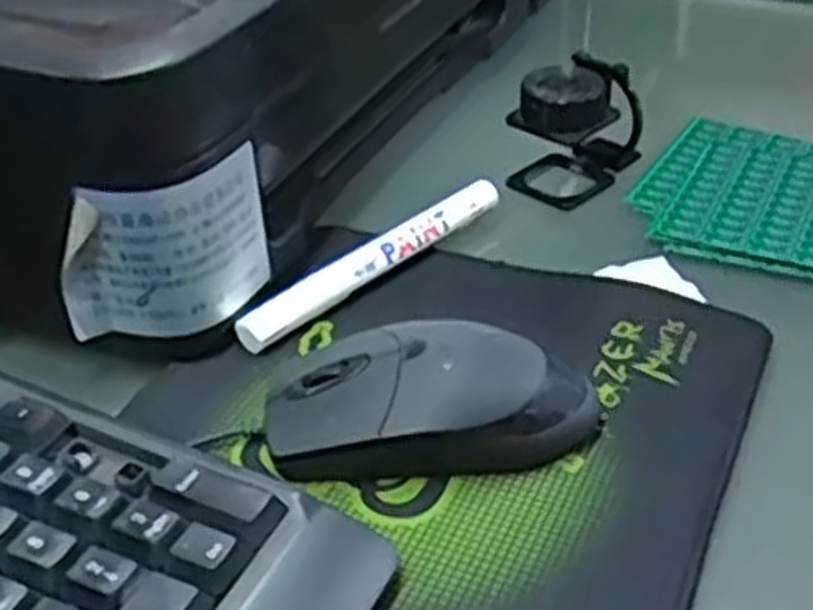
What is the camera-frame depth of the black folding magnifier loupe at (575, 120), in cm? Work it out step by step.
Edge pixels: (574, 52), (574, 208)
True span parallel to the image plane: about 7.5 cm
Apparent span = 208 - 52 = 156 px
Focal length: about 1030 px
Distance = focal length * true span / apparent span = 1030 * 7.5 / 156 = 49.5 cm
